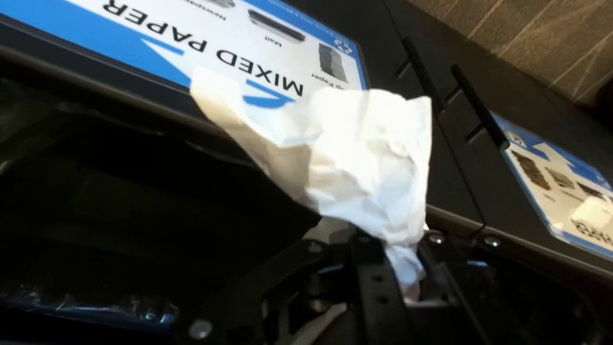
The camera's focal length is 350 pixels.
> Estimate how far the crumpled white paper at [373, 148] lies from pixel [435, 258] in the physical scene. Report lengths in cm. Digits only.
5
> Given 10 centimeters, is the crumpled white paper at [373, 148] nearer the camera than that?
no
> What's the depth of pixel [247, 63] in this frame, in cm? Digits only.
27
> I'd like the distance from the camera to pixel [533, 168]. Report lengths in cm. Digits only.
43
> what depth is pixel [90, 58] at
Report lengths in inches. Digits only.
8
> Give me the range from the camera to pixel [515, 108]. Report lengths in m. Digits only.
0.58
